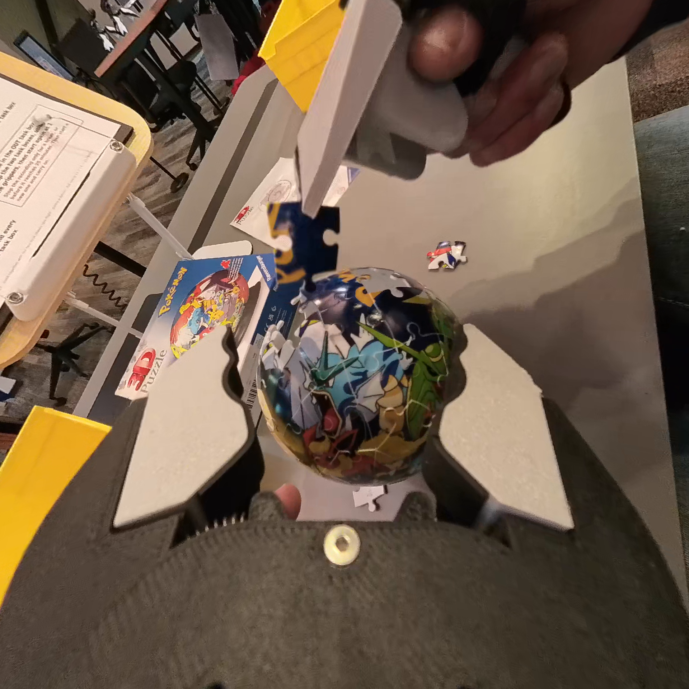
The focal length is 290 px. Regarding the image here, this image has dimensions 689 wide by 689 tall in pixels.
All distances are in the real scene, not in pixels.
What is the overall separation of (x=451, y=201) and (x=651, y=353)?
0.204 metres

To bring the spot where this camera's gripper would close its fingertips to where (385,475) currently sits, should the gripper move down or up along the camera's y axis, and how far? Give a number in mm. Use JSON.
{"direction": "down", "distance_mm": 71}

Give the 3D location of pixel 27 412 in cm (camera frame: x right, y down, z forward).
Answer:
(-272.0, 58.3, 247.7)

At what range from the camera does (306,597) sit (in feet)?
0.141

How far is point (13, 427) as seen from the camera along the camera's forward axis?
4.575 ft

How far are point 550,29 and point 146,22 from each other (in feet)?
8.197

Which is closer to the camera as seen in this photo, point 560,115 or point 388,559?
point 388,559

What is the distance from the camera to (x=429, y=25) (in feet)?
0.315

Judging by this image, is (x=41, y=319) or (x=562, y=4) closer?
(x=562, y=4)

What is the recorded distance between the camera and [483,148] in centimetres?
15.8

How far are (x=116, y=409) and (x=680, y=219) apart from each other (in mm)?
700

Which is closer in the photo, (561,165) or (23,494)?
(561,165)

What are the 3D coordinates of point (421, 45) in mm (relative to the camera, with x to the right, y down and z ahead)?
(26, -101, 98)

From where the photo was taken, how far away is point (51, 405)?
229.2 centimetres

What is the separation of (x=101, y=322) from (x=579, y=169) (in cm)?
320.4

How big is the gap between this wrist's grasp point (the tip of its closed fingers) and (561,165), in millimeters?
257

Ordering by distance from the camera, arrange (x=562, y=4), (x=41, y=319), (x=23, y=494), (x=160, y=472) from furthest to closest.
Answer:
(x=23, y=494) > (x=41, y=319) > (x=562, y=4) > (x=160, y=472)

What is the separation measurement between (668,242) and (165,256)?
736mm

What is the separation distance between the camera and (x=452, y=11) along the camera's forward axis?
94mm

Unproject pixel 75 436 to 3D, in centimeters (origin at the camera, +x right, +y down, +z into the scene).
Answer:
(-34.1, 11.6, 36.6)

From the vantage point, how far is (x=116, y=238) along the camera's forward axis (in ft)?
10.593

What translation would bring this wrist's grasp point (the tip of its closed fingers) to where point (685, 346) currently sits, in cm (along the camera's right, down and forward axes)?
(31.2, 1.2, 12.2)

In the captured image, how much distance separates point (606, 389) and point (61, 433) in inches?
21.48

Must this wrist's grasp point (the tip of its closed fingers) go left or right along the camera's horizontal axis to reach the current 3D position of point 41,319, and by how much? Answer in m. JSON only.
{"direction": "left", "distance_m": 0.291}

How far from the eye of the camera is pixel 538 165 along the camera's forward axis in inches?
10.19

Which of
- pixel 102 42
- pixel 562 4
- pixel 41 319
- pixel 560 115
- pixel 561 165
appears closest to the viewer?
pixel 562 4

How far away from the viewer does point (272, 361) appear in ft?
0.453
